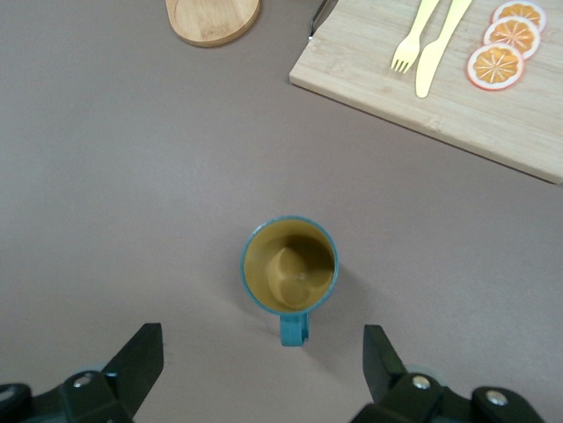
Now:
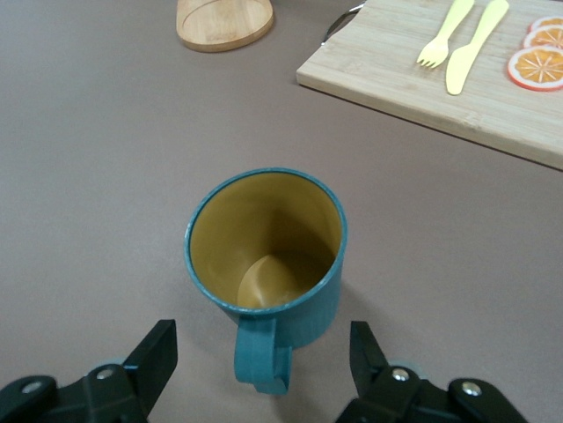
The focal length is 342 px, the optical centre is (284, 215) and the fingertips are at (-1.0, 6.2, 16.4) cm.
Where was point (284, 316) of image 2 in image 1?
[308, 312]
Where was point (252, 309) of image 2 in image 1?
[288, 314]
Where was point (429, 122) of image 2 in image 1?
[401, 122]
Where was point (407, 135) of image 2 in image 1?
[384, 134]
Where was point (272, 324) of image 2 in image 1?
[299, 318]
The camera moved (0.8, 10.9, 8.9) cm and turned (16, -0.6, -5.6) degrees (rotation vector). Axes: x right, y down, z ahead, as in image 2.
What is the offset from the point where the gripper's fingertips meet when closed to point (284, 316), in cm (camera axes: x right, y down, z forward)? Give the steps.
In image 1: (308, 312)
Lens distortion: small
With the camera's turn undone = (308, 312) rotated by (-16, 0.6, 5.6) degrees = (299, 430)
Disparity in y = 430 - 316 = 114 px
Pixels from centre = 430 - 215 = 215 px
Depth = (focal length · move down - pixels from centre · move ahead) / disparity = (342 · 10.9 - 215 · 8.9) / 114 = (3727.8 - 1913.5) / 114 = 1814.3 / 114 = 15.9 cm
Right of the camera = (x - centre x) · depth / focal length = (284 - 284) · 15.9 / 342 = 0.0 cm
Down from the camera = (y - centre y) · depth / focal length = (316 - 215) · 15.9 / 342 = 4.7 cm
Offset = (right, down, depth) - fingertips = (0.0, 4.7, 15.9) - (-1.0, 6.2, 16.4) = (1.0, -1.5, -0.5) cm
Between the fingers? maybe
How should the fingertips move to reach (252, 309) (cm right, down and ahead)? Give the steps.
In image 1: (288, 314)
Lens distortion: small
With the camera's turn undone = (288, 314) rotated by (-16, 0.6, 5.6) degrees = (276, 430)
Disparity in y = 430 - 309 = 121 px
Pixels from centre = 430 - 215 = 215 px
Depth = (focal length · move down - pixels from centre · move ahead) / disparity = (342 · 10.9 - 215 · 8.9) / 121 = (3727.8 - 1913.5) / 121 = 1814.3 / 121 = 15.0 cm
Right of the camera = (x - centre x) · depth / focal length = (252 - 284) · 15.0 / 342 = -1.4 cm
Down from the camera = (y - centre y) · depth / focal length = (309 - 215) · 15.0 / 342 = 4.1 cm
Offset = (right, down, depth) - fingertips = (-1.4, 4.1, 15.0) - (-1.0, 6.2, 16.4) = (-0.4, -2.1, -1.4) cm
Between the fingers? no
